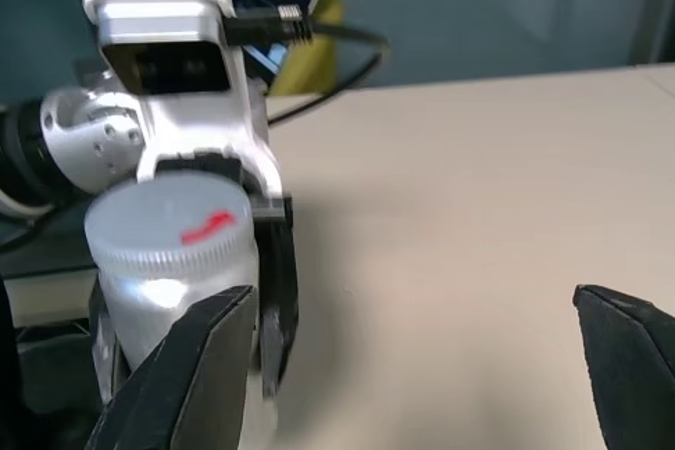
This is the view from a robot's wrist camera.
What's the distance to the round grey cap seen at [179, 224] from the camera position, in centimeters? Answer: Depth: 18.3 cm.
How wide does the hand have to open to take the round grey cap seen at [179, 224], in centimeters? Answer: Around 5.5 cm, I'd say.
